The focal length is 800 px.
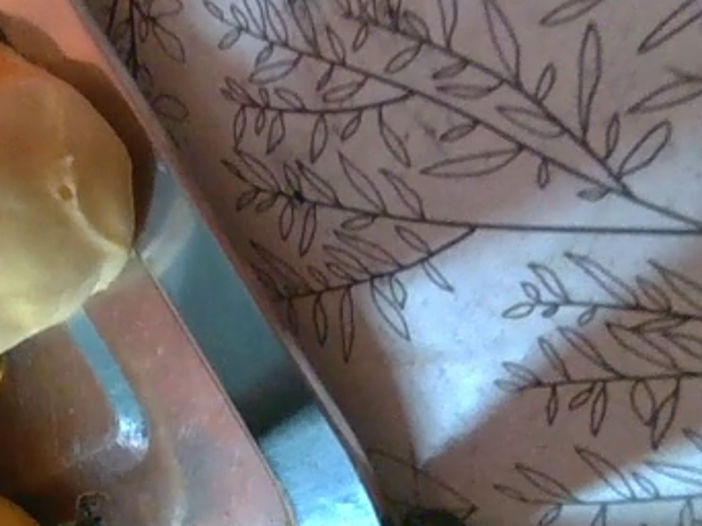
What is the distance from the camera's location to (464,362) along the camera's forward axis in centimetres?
8.6

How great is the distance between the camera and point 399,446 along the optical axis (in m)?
0.09

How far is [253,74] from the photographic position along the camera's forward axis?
8.7 cm

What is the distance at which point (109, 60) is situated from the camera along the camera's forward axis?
8.5 cm

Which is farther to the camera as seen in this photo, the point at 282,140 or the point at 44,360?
the point at 44,360

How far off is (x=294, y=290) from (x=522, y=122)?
34 millimetres

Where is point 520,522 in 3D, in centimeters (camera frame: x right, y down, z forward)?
(1.8, 2.8, 8.9)

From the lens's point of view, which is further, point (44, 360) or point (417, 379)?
point (44, 360)

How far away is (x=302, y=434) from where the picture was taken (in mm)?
88

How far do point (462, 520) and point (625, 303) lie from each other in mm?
33

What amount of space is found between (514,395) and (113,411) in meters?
0.06

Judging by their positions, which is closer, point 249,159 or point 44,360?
point 249,159

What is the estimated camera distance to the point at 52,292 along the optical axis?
8.0 cm

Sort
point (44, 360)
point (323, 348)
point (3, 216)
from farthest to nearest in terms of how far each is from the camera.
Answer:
point (44, 360)
point (323, 348)
point (3, 216)

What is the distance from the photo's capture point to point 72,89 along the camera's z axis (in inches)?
3.22

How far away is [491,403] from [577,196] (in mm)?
24

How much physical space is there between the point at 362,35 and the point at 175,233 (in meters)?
0.03

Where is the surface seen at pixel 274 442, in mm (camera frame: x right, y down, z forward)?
(-9, 20, 90)

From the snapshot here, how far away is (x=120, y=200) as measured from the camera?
8.3 centimetres

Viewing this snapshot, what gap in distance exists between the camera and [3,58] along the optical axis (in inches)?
3.26

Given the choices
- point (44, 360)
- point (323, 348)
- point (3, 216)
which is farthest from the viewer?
point (44, 360)

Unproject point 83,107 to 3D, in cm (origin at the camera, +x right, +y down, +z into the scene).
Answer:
(-2.8, -1.6, 8.1)
